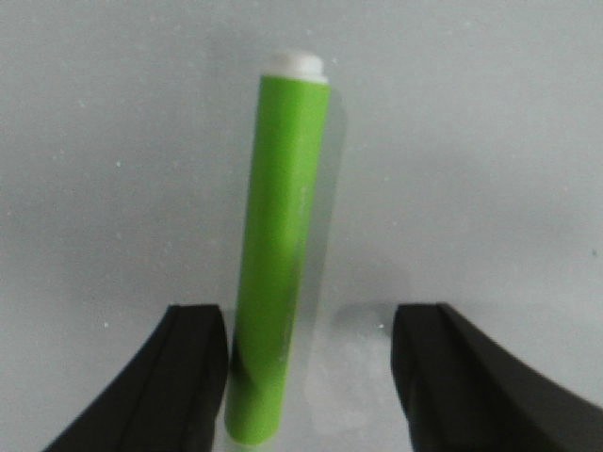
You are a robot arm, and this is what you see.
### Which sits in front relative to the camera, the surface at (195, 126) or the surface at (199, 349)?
The surface at (199, 349).

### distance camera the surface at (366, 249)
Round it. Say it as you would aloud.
Five inches.

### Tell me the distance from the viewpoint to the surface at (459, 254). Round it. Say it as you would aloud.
Five inches.

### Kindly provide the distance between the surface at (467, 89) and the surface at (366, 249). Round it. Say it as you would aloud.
Two inches.

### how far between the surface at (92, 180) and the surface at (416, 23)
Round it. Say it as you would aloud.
Four inches.

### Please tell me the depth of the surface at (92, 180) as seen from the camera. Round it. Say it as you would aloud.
Five inches.

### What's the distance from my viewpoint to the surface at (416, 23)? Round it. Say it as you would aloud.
Four inches.

